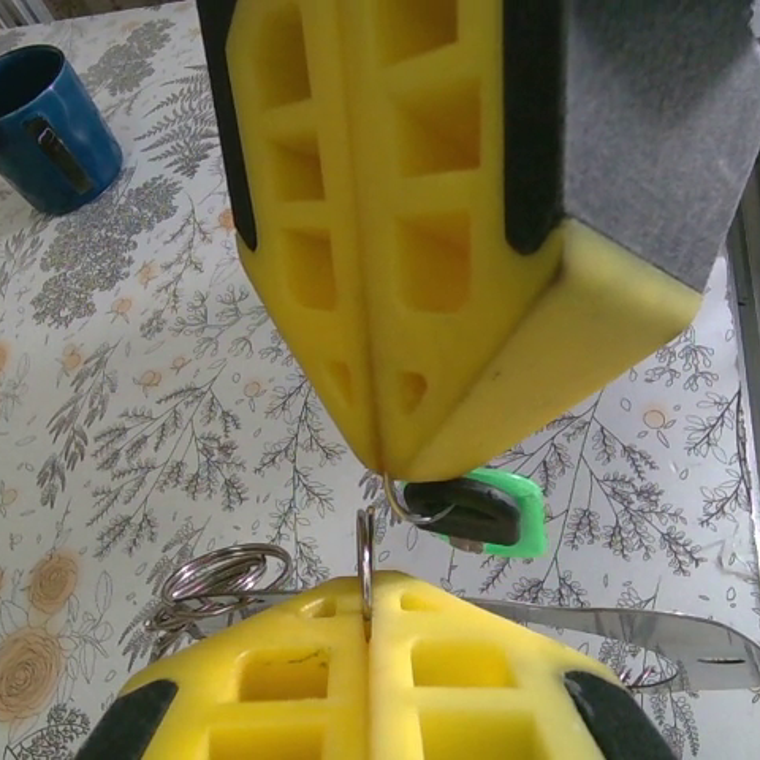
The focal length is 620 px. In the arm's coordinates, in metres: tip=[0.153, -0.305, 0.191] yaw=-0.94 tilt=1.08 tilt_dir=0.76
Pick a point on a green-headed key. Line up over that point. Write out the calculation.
Green-headed key: at (488, 510)
Where the gripper would land: (481, 727)
Error right in the picture: about 0.020 m
Error up in the picture: about 0.007 m
Picture right, in the arm's axes = (cos(yaw), sin(yaw)) = (cos(-0.94), sin(-0.94)) = (0.590, -0.808)
Picture up, in the arm's axes = (-sin(yaw), cos(yaw)) = (0.808, 0.590)
Move = error right * picture right + error up * picture up = 0.020 * (0.590, -0.808) + 0.007 * (0.808, 0.590) = (0.017, -0.012) m
New position = tip + move = (0.153, -0.305) + (0.017, -0.012) = (0.170, -0.317) m
Distance to move = sqrt(0.017^2 + (-0.012)^2) = 0.021 m
Already lined up (within 0.02 m)? 0.021 >= 0.02, so no
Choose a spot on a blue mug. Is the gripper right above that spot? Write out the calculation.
Blue mug: at (34, 127)
Where the gripper would land: (481, 727)
Error right in the picture: about -0.240 m
Error up in the picture: about 0.343 m
Picture right, in the arm's axes = (cos(yaw), sin(yaw)) = (cos(-0.94), sin(-0.94)) = (0.590, -0.808)
Picture up, in the arm's axes = (-sin(yaw), cos(yaw)) = (0.808, 0.590)
Move = error right * picture right + error up * picture up = -0.240 * (0.590, -0.808) + 0.343 * (0.808, 0.590) = (0.136, 0.396) m
New position = tip + move = (0.153, -0.305) + (0.136, 0.396) = (0.289, 0.091) m
Distance to move = sqrt(0.136^2 + 0.396^2) = 0.419 m
Lined up (within 0.02 m)? 0.419 >= 0.02, so no
